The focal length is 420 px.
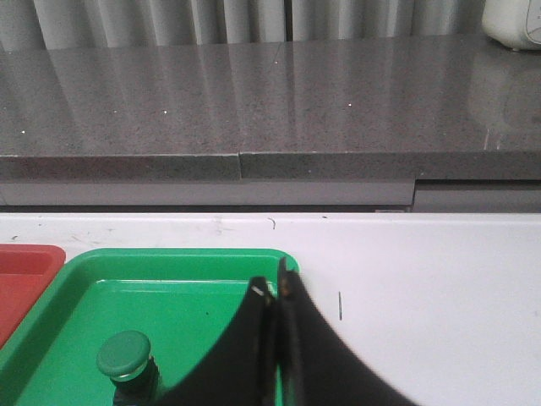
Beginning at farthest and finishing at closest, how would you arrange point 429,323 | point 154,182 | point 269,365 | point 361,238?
point 154,182 → point 361,238 → point 429,323 → point 269,365

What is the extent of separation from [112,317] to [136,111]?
362 mm

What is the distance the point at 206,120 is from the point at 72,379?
1.271ft

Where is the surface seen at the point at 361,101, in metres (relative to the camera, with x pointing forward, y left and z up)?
(0.663, -0.149, 0.145)

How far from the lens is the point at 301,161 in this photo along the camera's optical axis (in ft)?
1.736

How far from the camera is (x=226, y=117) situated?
0.636 m

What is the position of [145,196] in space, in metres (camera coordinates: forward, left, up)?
(0.593, 0.174, -0.005)

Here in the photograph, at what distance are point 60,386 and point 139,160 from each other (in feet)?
0.918

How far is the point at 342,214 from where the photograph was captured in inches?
22.33

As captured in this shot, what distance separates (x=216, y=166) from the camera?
542 millimetres

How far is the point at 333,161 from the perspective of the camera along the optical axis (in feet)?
1.720

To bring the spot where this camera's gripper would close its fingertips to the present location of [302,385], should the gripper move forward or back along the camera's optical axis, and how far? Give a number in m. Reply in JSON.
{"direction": "back", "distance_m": 0.051}

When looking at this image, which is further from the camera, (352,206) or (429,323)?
(352,206)

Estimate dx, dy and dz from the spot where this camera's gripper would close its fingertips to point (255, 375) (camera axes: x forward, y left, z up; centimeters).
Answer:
(-4.8, 0.5, 0.2)

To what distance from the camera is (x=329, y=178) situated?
1.765 ft

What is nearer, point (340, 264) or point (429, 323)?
point (429, 323)

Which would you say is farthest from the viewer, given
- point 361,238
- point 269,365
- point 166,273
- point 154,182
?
point 154,182

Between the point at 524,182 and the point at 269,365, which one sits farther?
the point at 524,182

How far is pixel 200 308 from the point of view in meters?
0.435

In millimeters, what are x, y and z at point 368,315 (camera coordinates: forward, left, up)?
(417, -101, -122)

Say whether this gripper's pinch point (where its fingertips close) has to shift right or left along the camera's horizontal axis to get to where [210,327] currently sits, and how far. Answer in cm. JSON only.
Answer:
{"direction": "left", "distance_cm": 5.9}

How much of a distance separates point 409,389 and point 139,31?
39.52 inches

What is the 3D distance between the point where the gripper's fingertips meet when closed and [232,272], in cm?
35.4

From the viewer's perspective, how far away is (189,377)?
0.069m

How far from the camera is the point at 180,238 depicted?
1.775 ft

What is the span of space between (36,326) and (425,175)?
459 millimetres

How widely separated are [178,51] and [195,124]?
1.455 ft
